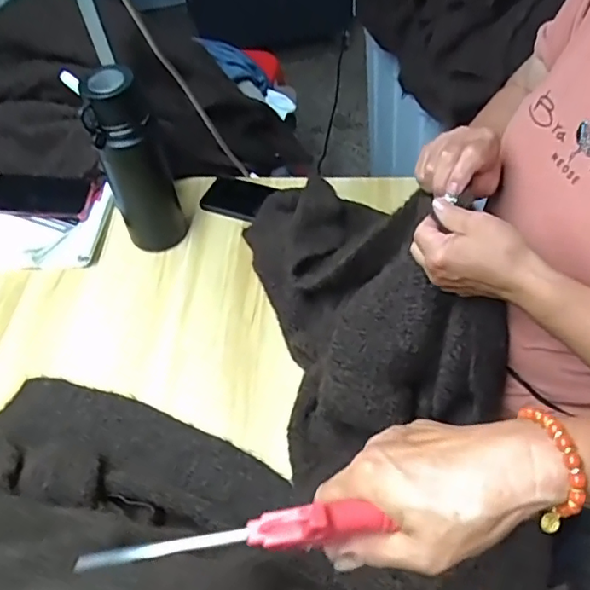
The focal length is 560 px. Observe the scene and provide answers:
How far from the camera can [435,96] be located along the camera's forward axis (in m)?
0.856

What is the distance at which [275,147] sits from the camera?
1035mm

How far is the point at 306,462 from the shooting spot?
57.9 centimetres

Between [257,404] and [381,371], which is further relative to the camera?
[257,404]

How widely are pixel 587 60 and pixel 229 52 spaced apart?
2.865ft

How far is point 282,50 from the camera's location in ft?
8.165

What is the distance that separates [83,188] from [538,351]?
685 mm

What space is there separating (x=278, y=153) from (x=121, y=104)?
424mm

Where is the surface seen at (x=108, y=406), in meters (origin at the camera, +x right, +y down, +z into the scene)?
(-0.219, 0.131, 0.652)

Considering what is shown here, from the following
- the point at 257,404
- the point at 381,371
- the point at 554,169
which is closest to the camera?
the point at 554,169

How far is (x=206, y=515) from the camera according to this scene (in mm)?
530

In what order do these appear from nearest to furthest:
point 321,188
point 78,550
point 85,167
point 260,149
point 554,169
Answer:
point 78,550
point 554,169
point 321,188
point 85,167
point 260,149

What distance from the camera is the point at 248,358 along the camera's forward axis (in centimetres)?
69.7

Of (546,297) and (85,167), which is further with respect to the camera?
(85,167)

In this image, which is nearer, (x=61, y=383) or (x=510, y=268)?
(x=510, y=268)

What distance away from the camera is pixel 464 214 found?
0.451 m

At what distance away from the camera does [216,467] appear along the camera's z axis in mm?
598

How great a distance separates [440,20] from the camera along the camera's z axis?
754 mm

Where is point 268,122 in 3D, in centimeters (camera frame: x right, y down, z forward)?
(-4.7, -31.1, 102.0)

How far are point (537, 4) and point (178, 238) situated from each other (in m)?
0.560

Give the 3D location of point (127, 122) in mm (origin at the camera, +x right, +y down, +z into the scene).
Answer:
(-198, -203, 671)

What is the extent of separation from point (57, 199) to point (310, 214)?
400mm

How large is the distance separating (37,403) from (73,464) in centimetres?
14.9
